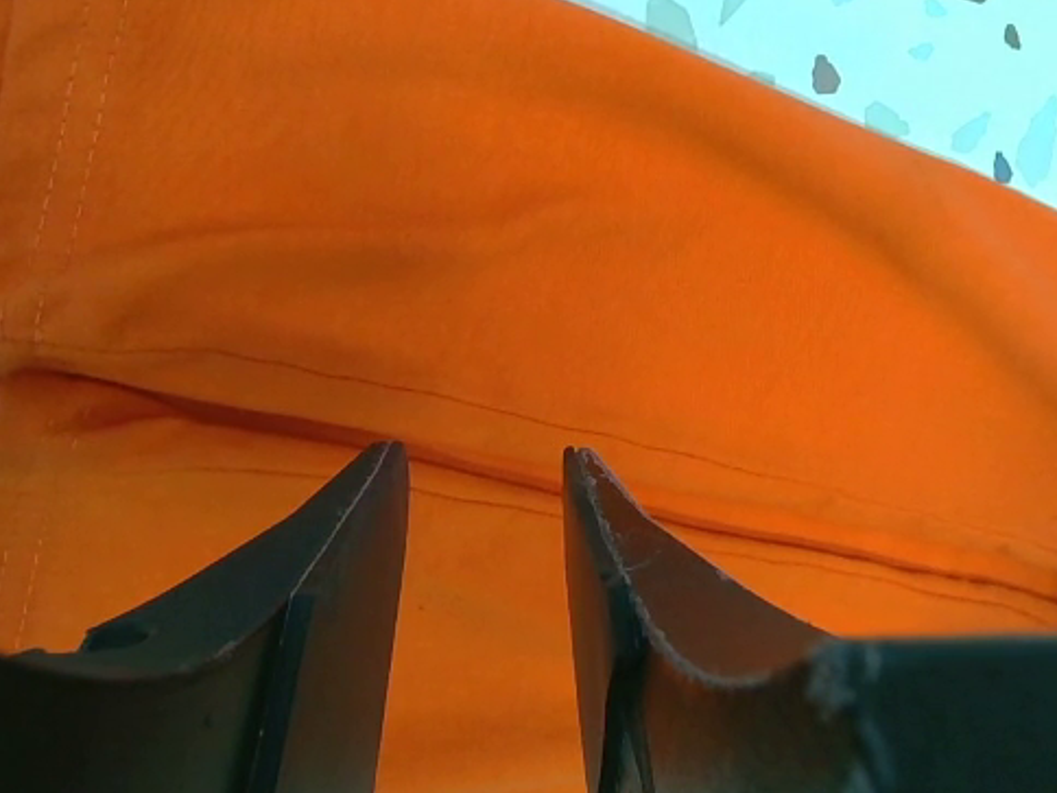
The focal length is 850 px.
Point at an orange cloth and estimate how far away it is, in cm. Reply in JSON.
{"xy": [300, 186], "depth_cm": 18.2}
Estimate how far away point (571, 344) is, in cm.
21.6
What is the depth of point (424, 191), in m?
0.193
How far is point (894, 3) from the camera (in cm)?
22.7
